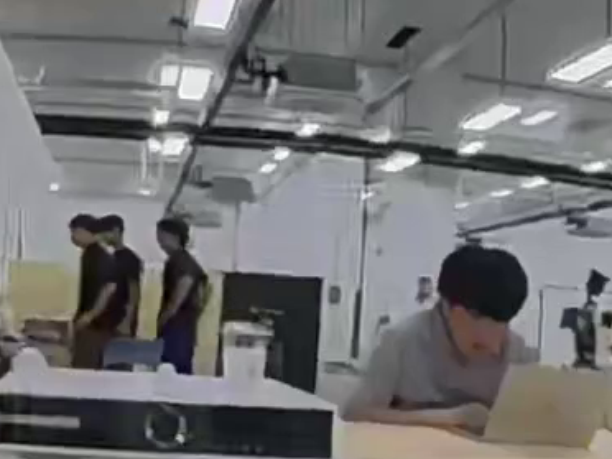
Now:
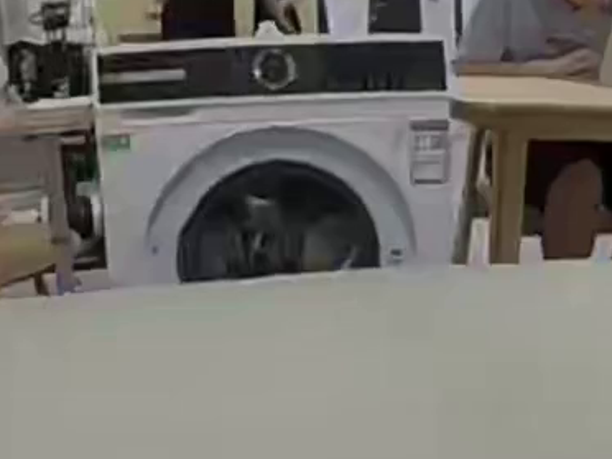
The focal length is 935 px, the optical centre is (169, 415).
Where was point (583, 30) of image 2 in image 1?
[472, 382]
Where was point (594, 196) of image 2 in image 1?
out of view
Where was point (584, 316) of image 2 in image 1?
out of view
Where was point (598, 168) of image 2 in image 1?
out of view
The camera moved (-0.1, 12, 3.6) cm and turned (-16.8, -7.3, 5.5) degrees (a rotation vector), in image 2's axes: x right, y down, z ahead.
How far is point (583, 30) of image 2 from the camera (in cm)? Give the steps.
In image 1: (472, 382)
Lens distortion: too large to triangulate
Depth by eye ≈ 203.0 cm
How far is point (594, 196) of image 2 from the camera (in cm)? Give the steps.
In image 1: out of view, so can't triangulate
Depth by eye ≈ 205.1 cm
